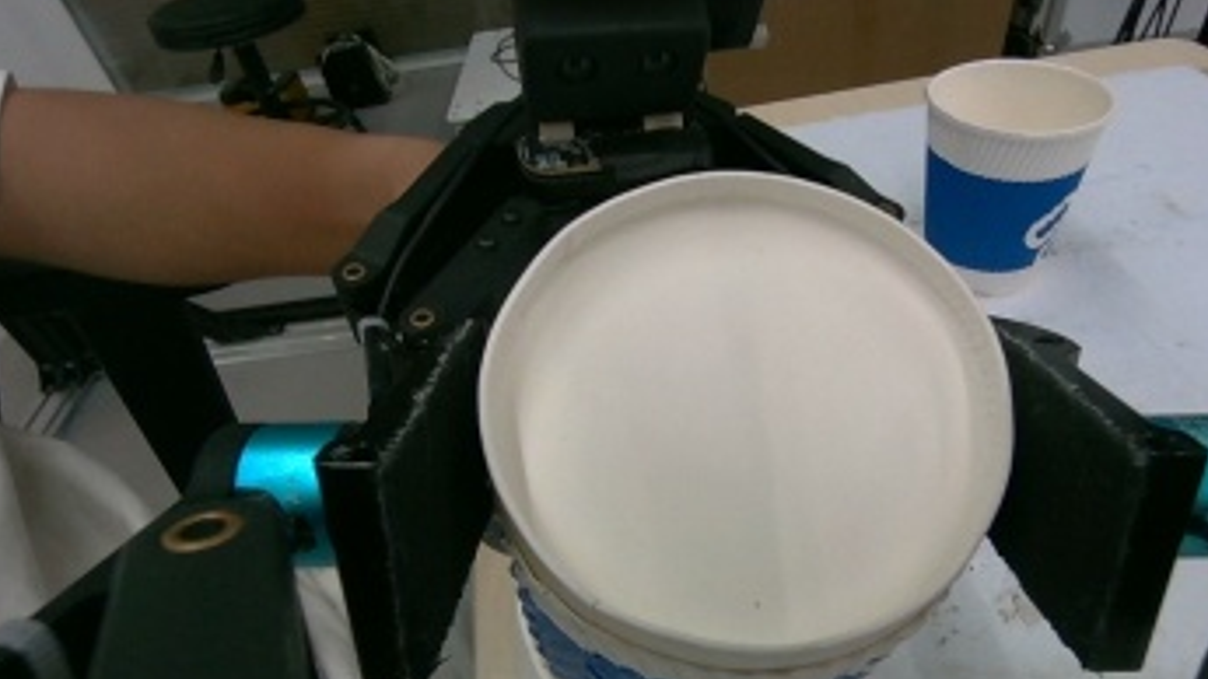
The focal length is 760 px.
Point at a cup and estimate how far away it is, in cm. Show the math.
Position in the image: (1017, 110)
Edges: (929, 139), (1071, 200)
Apparent size = √((1071 − 929)² + (200 − 139)²) = 155 px
True size ≈ 6.9 cm
Depth = focal length × true size / apparent size = 760 × 6.9 / 155 = 33.8 cm
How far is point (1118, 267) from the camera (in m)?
0.391
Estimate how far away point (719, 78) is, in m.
1.837
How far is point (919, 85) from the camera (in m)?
0.592
